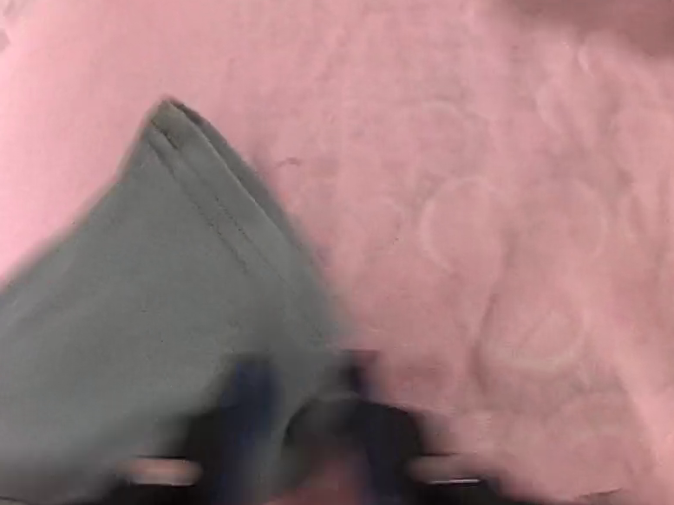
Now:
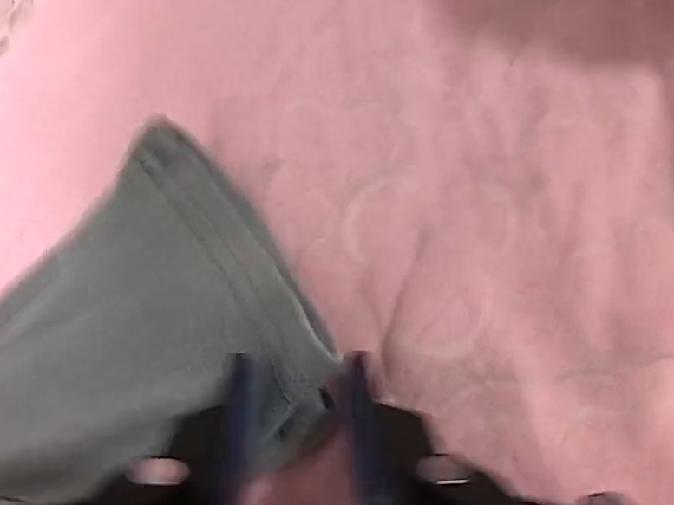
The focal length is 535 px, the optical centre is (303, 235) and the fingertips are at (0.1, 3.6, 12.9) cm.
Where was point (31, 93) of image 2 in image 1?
[35, 88]
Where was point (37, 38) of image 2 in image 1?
[41, 31]
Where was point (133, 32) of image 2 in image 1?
[148, 22]
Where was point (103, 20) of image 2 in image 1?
[114, 10]
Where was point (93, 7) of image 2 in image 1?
out of view
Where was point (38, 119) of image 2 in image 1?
[44, 115]
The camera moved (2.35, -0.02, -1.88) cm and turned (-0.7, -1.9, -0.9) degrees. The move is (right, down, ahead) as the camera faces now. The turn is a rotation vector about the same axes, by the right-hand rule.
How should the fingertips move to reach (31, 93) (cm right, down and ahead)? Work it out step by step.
Same point in image 1: (35, 88)
Lens distortion: too large to triangulate
Depth ≈ 25.8 cm
Right of the camera ≈ -14.9 cm
Down from the camera ≈ -7.8 cm
From the fingertips = (right, down, depth) − fingertips = (-14.9, -7.8, 25.8) − (0.1, 3.6, 12.9) = (-15.0, -11.4, 12.9) cm
Between the fingers? no
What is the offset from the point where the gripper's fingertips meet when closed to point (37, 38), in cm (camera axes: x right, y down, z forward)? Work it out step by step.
Same point in image 1: (41, 31)
Lens distortion: too large to triangulate
Depth ≈ 27.7 cm
Right of the camera ≈ -16.0 cm
Down from the camera ≈ -11.9 cm
From the fingertips = (right, down, depth) − fingertips = (-16.0, -11.9, 27.7) − (0.1, 3.6, 12.9) = (-16.1, -15.5, 14.8) cm
Between the fingers? no
